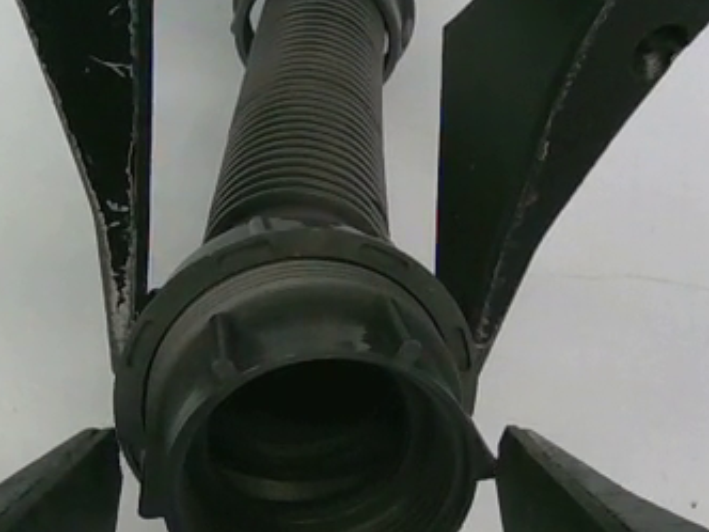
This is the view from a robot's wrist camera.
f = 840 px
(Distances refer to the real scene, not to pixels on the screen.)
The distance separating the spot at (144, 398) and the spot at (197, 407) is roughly 2.1 cm.
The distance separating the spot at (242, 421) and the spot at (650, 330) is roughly 35.9 cm.
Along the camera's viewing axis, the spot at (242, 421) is 15.8 cm out.
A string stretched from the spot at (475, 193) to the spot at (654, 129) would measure 37.9 cm.
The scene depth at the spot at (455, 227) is 16.6 cm.
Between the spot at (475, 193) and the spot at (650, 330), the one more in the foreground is the spot at (475, 193).
